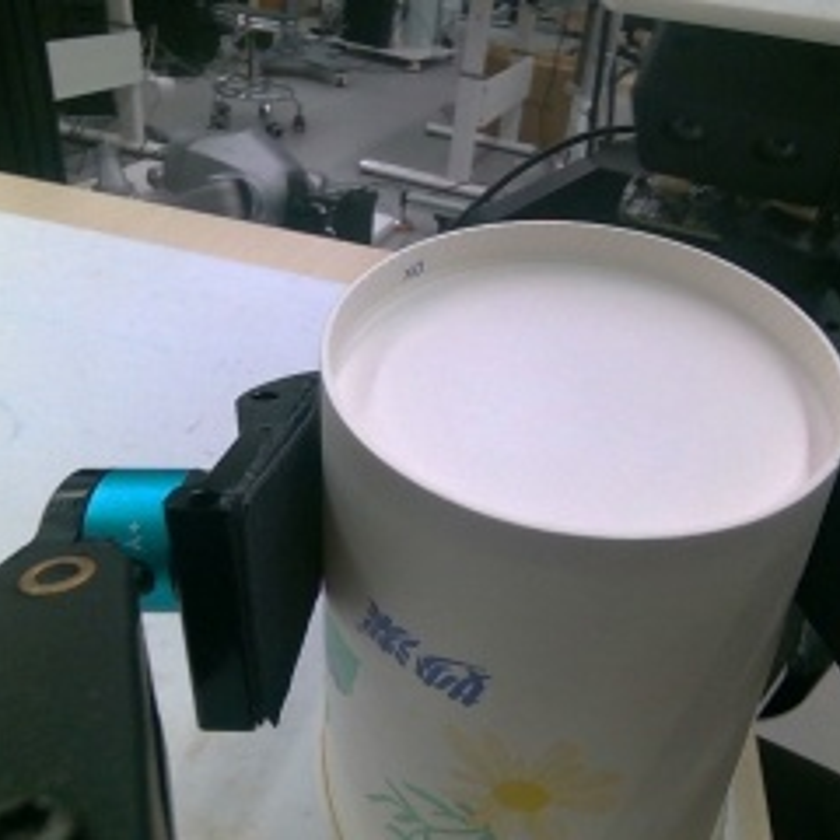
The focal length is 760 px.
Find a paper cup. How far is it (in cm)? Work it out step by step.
Position in the image: (589, 393)
Edges: (327, 532), (813, 532)
Apparent size = 813 - 327 = 486 px
Physical size ≈ 5.3 cm
Depth = focal length × physical size / apparent size = 760 × 5.3 / 486 = 8.3 cm
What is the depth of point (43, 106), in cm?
119.5
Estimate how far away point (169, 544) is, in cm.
7.6
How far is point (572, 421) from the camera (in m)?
0.085
